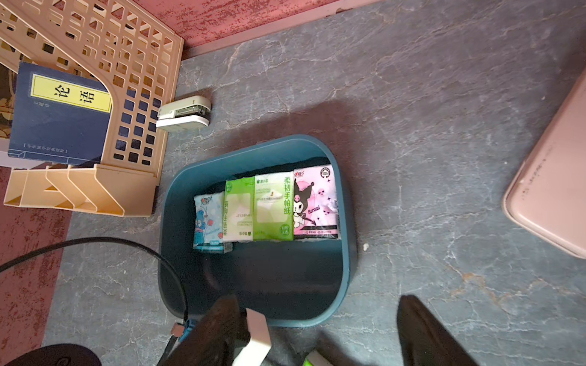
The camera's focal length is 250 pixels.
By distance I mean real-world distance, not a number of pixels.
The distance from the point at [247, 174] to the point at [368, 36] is 9.0 inches.
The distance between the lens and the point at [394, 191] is 10.2 inches.
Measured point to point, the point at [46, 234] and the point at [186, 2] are 22.8 inches apart.
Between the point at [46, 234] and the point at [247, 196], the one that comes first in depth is the point at [247, 196].
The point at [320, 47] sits 13.1 inches from the camera.
